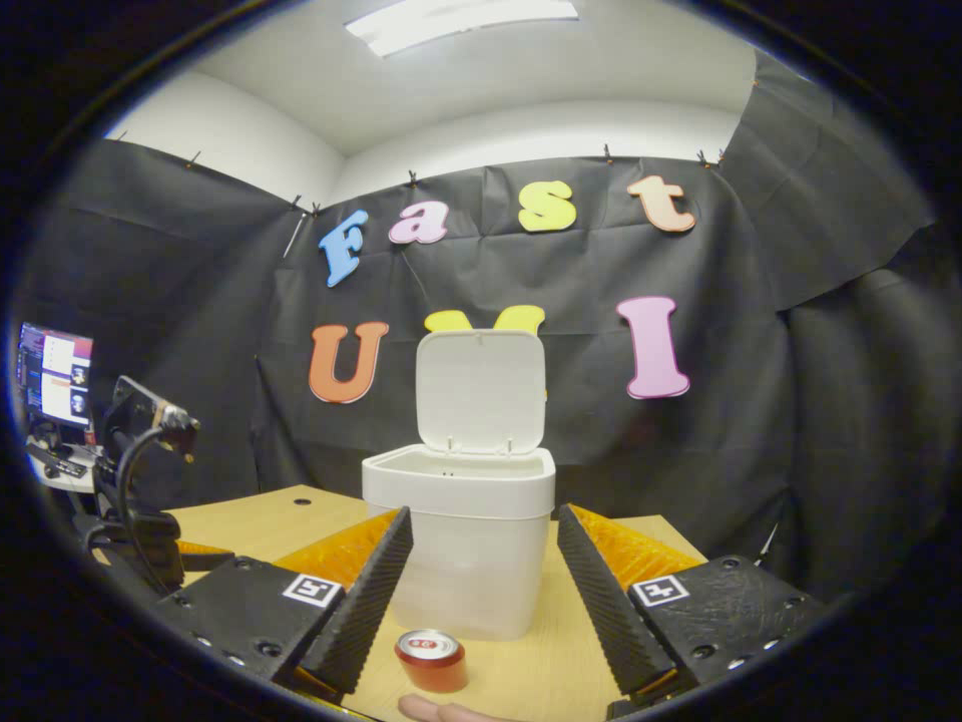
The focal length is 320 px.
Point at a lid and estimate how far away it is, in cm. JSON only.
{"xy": [479, 364], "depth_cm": 46.7}
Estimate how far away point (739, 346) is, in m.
0.660
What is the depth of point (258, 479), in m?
0.914
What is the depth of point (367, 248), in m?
1.060
